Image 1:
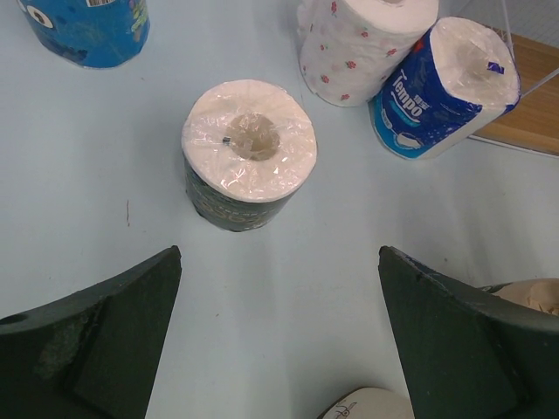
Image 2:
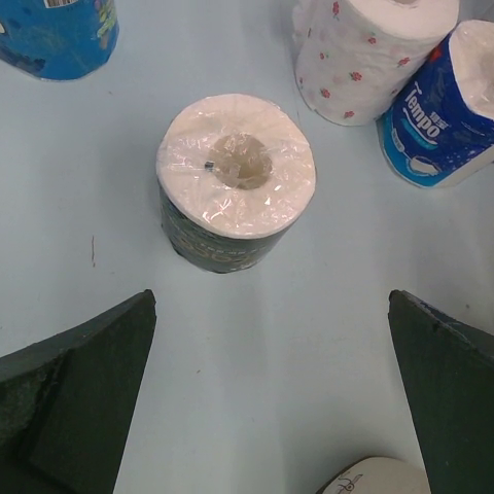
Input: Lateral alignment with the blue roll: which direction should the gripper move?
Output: left
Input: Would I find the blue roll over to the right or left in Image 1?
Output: left
